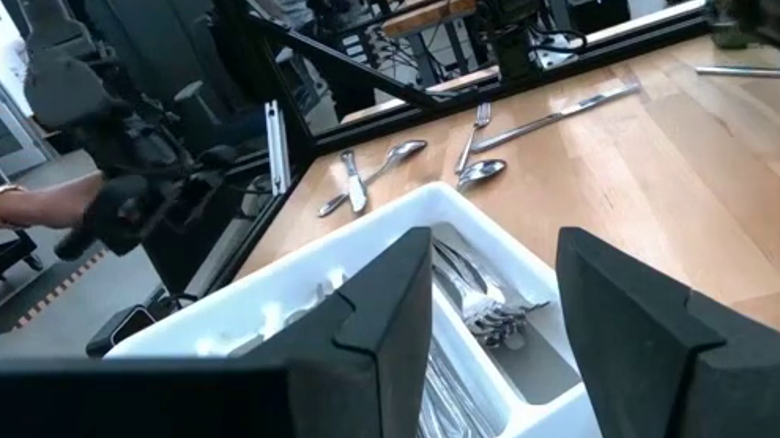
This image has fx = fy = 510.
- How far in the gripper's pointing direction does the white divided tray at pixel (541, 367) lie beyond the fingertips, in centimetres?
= 14.3
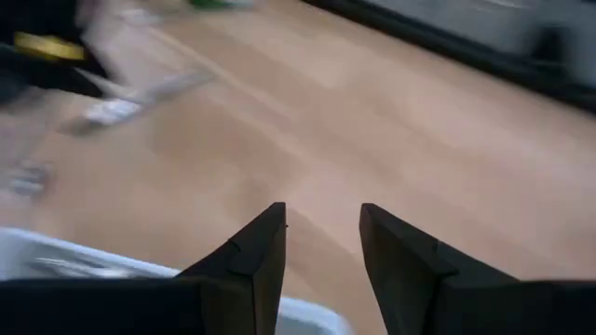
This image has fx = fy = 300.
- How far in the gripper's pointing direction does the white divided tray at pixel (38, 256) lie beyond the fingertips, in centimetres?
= 18.3
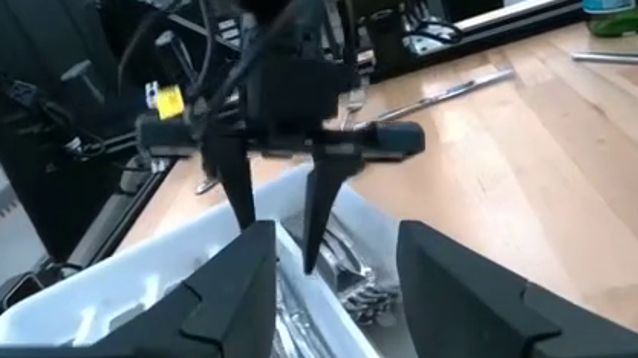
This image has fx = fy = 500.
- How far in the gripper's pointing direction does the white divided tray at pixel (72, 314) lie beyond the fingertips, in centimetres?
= 26.3
